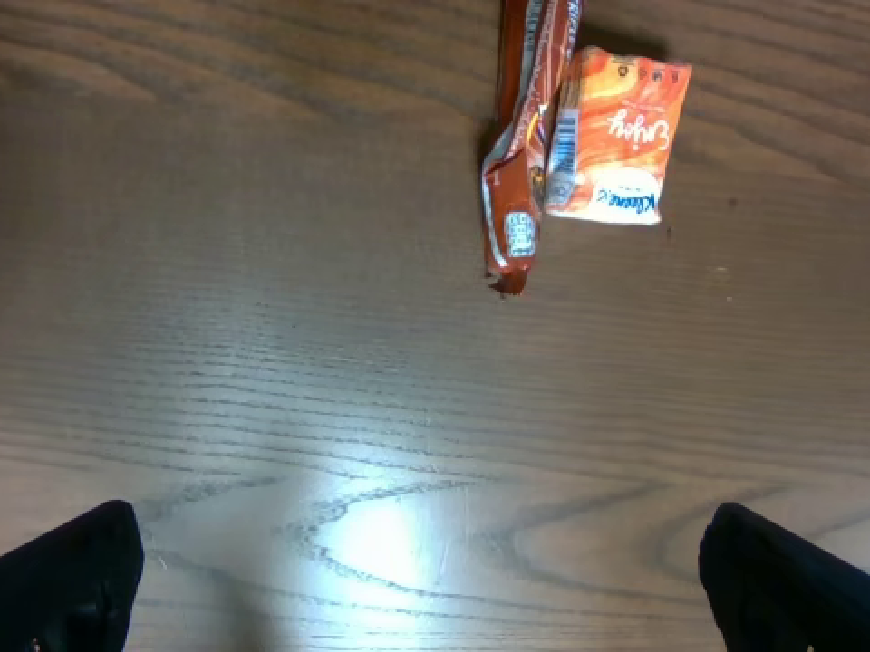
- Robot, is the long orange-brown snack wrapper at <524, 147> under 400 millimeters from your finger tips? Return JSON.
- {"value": true}
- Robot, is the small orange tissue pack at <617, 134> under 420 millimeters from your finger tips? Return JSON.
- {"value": true}
